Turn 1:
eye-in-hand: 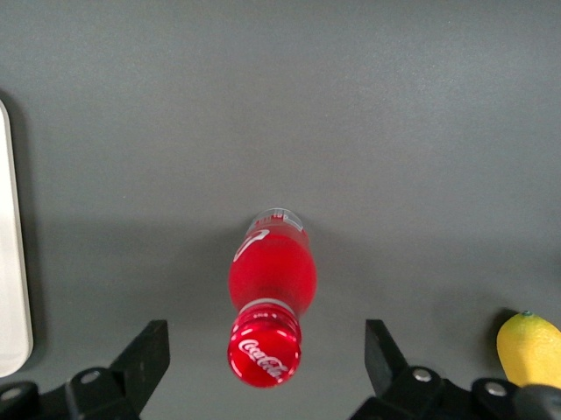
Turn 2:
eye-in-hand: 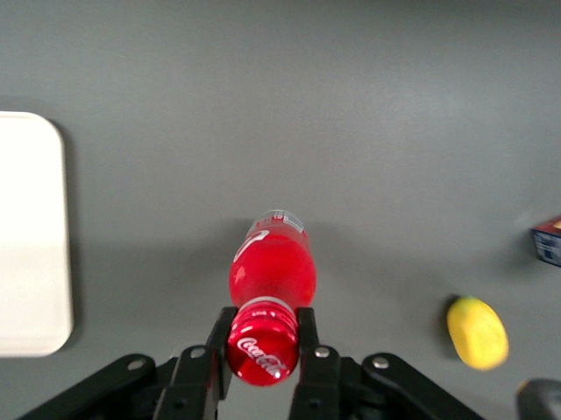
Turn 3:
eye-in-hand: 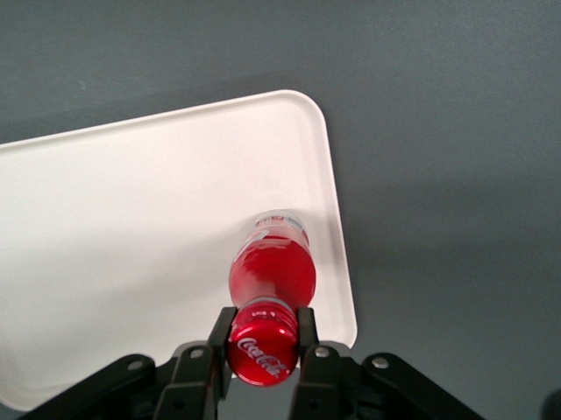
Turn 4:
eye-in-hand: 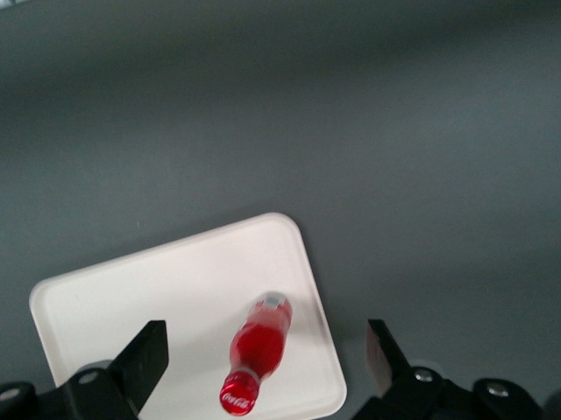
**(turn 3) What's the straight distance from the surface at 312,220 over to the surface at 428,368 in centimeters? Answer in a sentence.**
My estimate is 20.9 cm.

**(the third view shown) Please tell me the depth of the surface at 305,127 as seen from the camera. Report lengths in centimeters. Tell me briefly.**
29.9 cm from the camera.

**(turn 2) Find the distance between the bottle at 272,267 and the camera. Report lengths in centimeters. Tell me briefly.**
Somewhere near 17.8 cm.

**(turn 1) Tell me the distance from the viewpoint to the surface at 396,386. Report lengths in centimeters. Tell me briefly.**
9.1 cm, roughly.

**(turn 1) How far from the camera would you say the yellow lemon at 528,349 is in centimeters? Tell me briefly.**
28.5 cm or so.

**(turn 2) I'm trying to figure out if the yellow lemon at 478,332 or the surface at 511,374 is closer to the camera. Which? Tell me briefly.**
The yellow lemon at 478,332, it seems.

